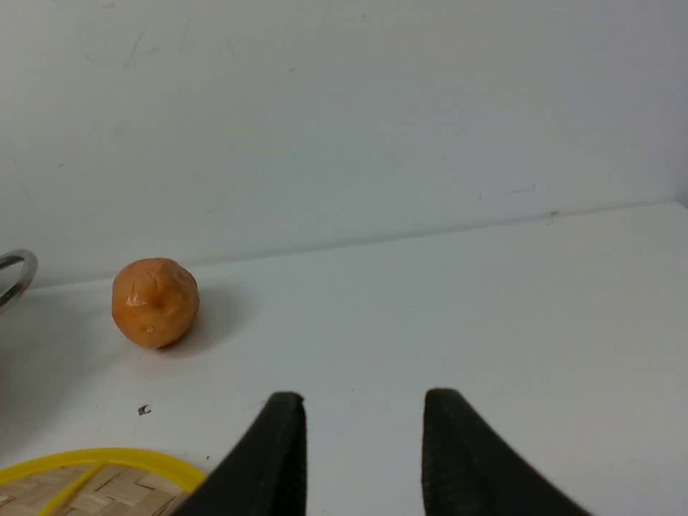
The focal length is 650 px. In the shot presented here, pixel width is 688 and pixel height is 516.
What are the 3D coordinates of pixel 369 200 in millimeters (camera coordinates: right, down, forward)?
(23, -52, 585)

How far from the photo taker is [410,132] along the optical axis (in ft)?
1.817

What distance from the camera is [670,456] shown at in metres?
0.329

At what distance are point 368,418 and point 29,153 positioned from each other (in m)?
0.379

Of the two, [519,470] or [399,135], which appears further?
[399,135]

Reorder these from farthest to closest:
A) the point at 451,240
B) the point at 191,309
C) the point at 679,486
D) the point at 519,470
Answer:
1. the point at 451,240
2. the point at 191,309
3. the point at 679,486
4. the point at 519,470

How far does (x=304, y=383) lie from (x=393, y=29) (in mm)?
281

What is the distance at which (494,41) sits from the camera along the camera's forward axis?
1.692 feet

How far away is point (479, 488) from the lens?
0.268 feet

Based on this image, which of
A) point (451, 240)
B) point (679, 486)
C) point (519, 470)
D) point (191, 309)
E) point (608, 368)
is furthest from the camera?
point (451, 240)

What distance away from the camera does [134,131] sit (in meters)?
0.550

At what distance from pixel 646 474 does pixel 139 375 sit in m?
0.330

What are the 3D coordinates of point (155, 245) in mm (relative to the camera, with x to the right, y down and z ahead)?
(-175, -12, 605)

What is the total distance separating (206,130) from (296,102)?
0.262ft

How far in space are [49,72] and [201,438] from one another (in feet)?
1.067

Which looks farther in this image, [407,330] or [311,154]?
[311,154]

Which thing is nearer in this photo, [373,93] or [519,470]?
[519,470]

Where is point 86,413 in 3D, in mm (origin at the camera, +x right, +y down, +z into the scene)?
(-173, 104, 436)

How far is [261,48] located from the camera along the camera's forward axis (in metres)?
0.517

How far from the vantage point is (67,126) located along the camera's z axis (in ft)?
1.797

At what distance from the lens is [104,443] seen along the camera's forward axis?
0.405 metres

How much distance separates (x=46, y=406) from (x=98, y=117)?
0.240 meters

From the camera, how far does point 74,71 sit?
52.5 centimetres
